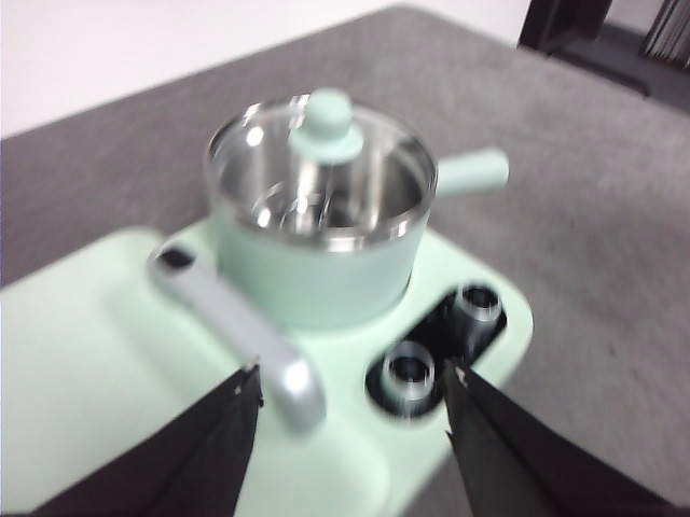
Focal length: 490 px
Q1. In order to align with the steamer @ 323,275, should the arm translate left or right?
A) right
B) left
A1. B) left

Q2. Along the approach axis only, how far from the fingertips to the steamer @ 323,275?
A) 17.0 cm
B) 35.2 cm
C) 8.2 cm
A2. A) 17.0 cm

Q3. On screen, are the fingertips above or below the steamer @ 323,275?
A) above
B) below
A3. B) below

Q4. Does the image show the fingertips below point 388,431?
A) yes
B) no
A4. B) no

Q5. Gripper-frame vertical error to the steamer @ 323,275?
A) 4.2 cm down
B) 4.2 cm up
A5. A) 4.2 cm down

